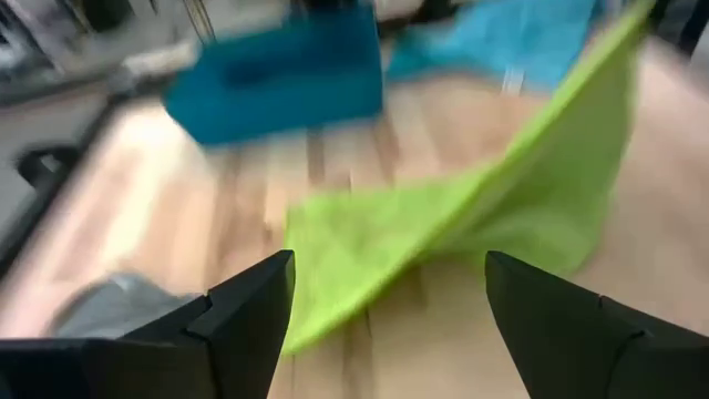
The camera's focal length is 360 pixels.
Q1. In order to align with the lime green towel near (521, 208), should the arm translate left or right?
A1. Relative to my fingers, the lime green towel is on my right.

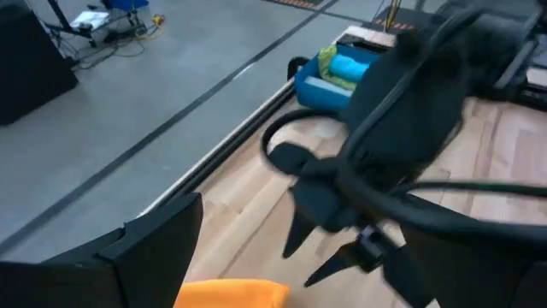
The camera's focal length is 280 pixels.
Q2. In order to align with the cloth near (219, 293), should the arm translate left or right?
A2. Relative to my fingers, the cloth near (219, 293) is on my left.

